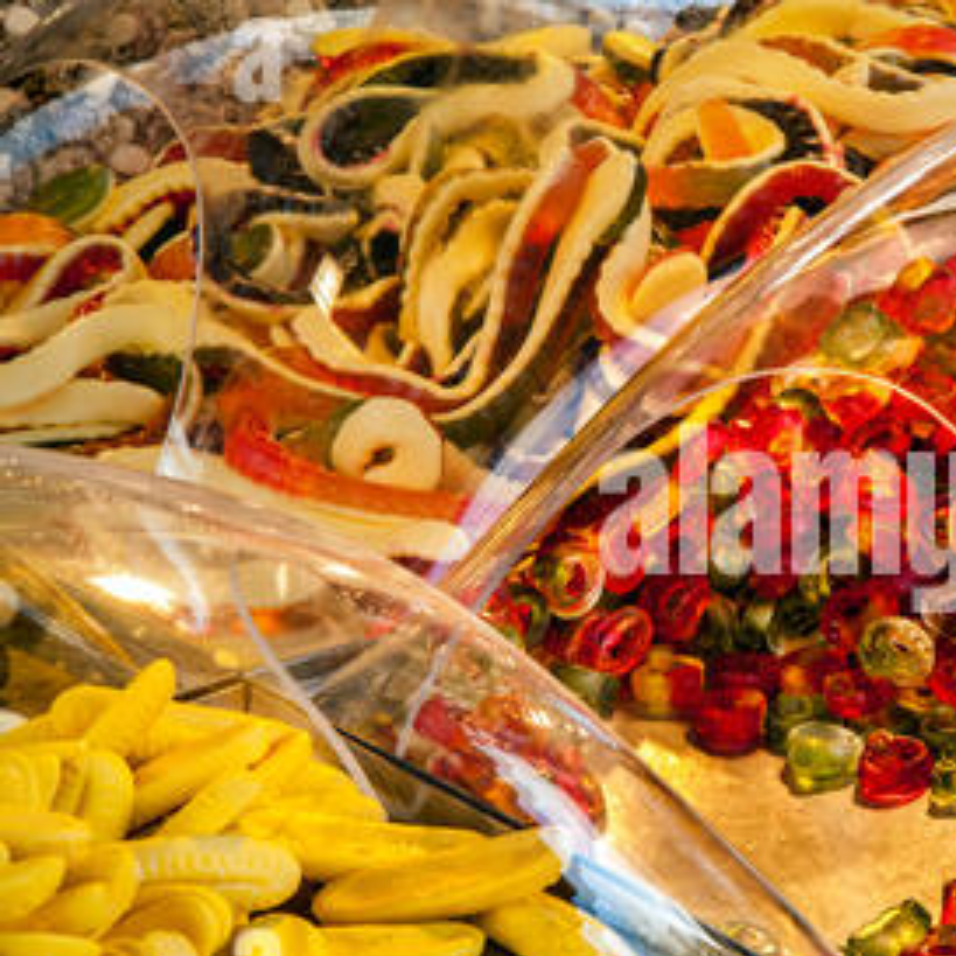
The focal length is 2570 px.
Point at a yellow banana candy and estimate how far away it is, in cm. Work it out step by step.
Location: (442, 884)
Edge pixels: (313, 908), (558, 863)
Apparent size = sqrt((558 - 313)**2 + (908 - 863)**2) = 249 px
True size ~ 6.5 cm
Depth = focal length * true size / apparent size = 2570 * 6.5 / 249 = 67.1 cm
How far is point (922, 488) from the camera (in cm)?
92.7
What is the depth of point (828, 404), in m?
0.943
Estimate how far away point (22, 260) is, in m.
1.003
